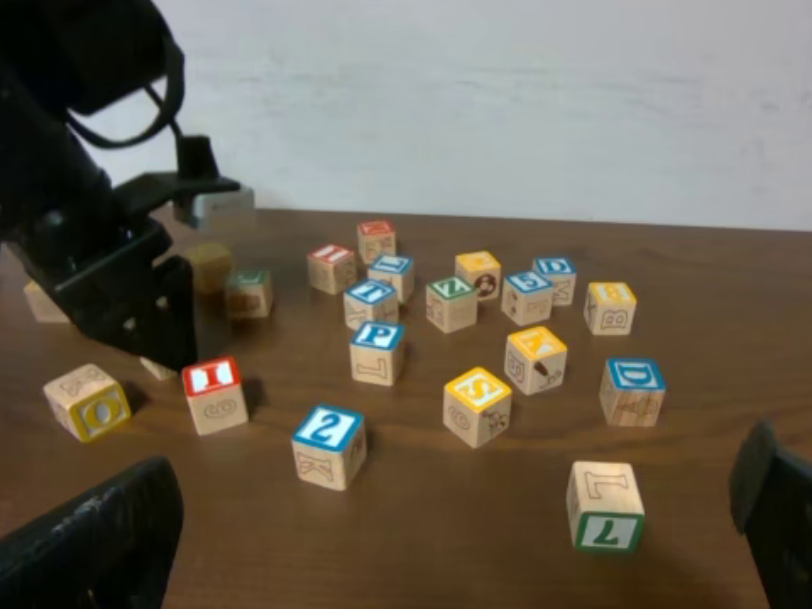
- If the image were flipped horizontally, which would be further left, the yellow-faced cube at pixel (476, 395) or the yellow-topped cube at pixel (611, 296)?
A: the yellow-topped cube
B: the yellow-faced cube
- A
- Of the statements the yellow-topped cube at pixel (611, 296) is nearer or the green-edged block at pixel (611, 530) is nearer, regarding closeness to the lens, which one holds?
A: the green-edged block is nearer
B: the yellow-topped cube is nearer
- A
- Would the yellow-faced cube at pixel (476, 395) have to shift right in the image to move horizontally toward the yellow-topped cube at pixel (611, 296)?
A: no
B: yes
- B
- If this scene were split into depth-ordered layers for compositing, would the layer for the yellow-topped cube at pixel (611, 296) sit below the layer for the green-edged block at pixel (611, 530)?
A: yes
B: no
- A
